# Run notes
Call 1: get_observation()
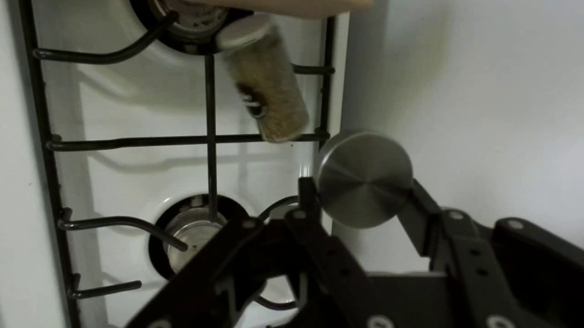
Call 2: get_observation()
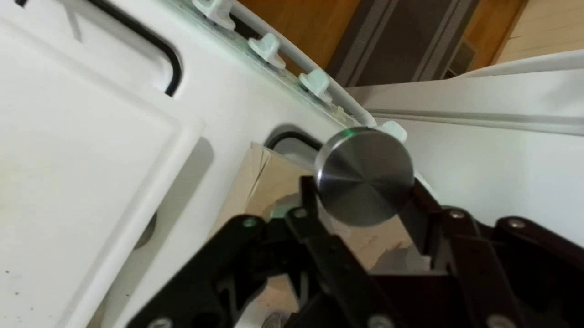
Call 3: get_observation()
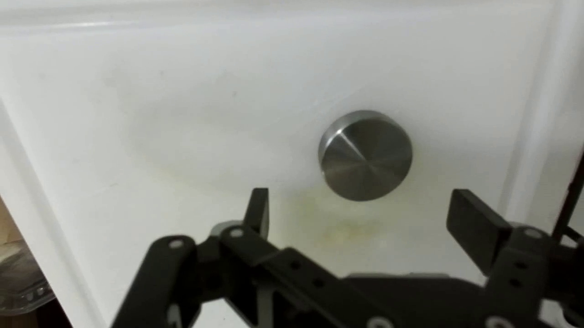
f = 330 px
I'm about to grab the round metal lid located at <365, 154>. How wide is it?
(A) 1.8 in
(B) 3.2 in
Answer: (A)
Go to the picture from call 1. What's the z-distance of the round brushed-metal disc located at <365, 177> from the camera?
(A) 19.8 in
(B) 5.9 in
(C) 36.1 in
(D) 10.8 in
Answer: (B)
